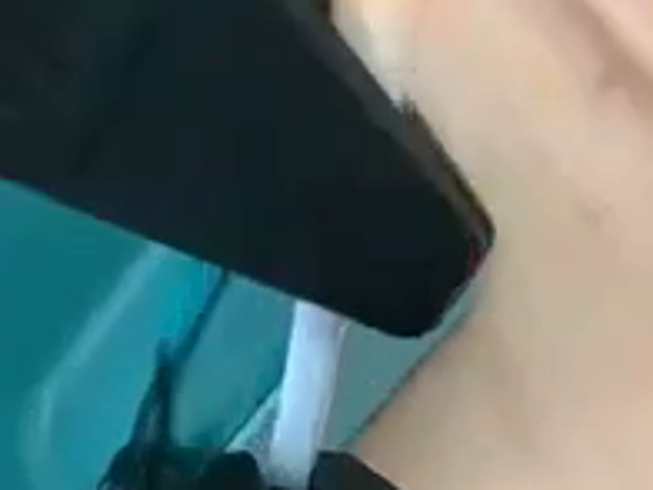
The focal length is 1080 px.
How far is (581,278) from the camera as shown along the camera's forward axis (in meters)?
0.28

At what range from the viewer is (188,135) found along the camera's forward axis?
0.334 ft

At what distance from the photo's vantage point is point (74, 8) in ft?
0.32

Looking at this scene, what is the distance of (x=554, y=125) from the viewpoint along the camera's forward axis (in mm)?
297

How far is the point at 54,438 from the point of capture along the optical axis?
0.38 meters

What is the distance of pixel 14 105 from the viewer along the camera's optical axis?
102 millimetres

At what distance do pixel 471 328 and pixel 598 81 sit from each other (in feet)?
0.24

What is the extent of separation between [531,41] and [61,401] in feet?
0.67

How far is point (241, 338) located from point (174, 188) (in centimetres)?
23.9

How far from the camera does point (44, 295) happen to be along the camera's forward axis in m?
0.37

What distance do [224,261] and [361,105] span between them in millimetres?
20

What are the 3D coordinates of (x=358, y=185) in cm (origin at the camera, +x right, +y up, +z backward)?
(0.3, 0.5, -10.3)

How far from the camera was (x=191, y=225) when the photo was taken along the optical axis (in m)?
0.10

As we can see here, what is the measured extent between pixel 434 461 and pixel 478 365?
0.091 feet

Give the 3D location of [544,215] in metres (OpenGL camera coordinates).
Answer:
(0.055, 0.007, -0.290)

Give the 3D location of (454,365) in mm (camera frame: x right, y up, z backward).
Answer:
(33, -32, -290)

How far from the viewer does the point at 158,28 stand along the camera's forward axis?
9.9 centimetres
